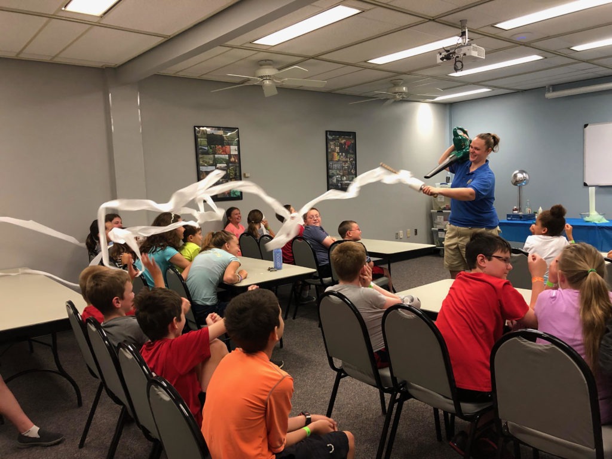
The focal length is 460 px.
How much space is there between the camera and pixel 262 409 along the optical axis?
4.76 feet

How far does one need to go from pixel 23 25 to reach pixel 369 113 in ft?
18.0

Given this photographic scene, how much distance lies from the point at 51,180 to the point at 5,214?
1.89 feet

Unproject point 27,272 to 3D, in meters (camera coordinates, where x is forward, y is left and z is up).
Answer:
(4.67, 2.82, -0.44)

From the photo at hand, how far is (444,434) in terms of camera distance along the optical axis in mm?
2549

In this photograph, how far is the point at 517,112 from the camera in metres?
8.24

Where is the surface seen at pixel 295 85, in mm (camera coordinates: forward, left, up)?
(6691, 152, 2084)

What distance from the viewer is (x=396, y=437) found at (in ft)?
8.32

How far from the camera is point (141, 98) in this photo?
220 inches

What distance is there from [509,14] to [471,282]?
3.21m

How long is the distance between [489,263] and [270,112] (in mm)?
5208

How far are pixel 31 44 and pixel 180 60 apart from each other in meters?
1.34

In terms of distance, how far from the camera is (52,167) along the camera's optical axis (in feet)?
16.6

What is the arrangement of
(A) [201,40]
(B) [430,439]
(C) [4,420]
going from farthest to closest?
(A) [201,40] → (C) [4,420] → (B) [430,439]

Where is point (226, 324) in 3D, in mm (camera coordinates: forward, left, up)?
(1577, 273, -326)

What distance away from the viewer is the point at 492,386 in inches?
67.4

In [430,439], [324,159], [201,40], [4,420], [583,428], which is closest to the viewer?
[583,428]

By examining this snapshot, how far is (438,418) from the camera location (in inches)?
99.5

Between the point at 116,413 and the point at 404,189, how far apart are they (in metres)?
6.72

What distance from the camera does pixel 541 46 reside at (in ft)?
17.2

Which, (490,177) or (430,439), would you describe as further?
(490,177)

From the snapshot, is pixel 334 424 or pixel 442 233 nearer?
pixel 334 424

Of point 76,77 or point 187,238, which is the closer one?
point 187,238
